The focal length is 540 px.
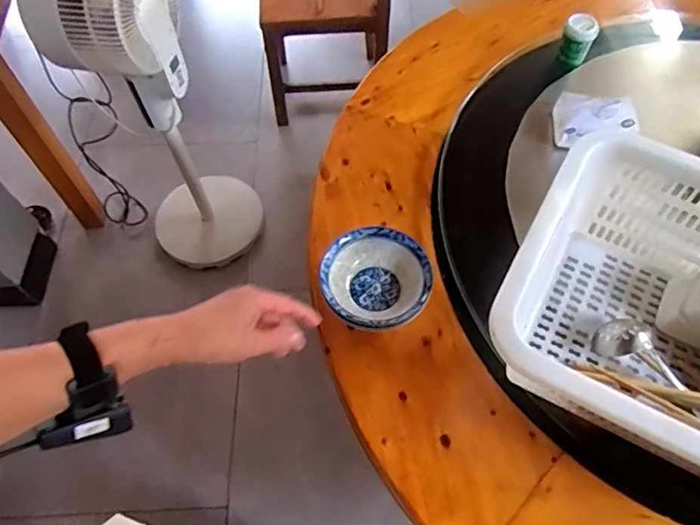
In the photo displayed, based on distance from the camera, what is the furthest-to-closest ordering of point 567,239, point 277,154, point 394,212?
point 277,154 → point 394,212 → point 567,239

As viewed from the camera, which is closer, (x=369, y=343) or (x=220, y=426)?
(x=369, y=343)

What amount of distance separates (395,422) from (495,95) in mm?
646

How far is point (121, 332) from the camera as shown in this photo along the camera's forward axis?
456 mm

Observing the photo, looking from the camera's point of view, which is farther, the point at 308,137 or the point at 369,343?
the point at 308,137

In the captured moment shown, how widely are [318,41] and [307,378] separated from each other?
49.25 inches

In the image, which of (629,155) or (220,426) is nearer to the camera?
(629,155)

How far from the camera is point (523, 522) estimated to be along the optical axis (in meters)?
0.649

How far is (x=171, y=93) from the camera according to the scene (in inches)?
50.18

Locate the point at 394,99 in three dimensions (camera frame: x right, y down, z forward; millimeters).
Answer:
(85, -305, 1025)

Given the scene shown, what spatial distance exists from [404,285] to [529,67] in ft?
1.770

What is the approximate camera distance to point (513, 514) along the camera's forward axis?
2.147 ft

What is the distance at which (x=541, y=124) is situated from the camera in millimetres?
924

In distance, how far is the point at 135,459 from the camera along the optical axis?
5.135 ft

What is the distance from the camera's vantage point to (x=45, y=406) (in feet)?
1.339

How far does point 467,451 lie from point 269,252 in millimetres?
1260

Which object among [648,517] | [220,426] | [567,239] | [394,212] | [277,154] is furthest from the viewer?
[277,154]

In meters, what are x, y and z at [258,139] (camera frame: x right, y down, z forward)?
(-0.326, -0.440, 1.986)

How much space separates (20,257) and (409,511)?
1.341 meters

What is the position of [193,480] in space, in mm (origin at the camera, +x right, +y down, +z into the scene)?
(-443, 621, 1546)

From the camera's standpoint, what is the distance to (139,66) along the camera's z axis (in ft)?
3.825

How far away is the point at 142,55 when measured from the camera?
1150 millimetres

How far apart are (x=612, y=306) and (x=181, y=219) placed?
136.0cm
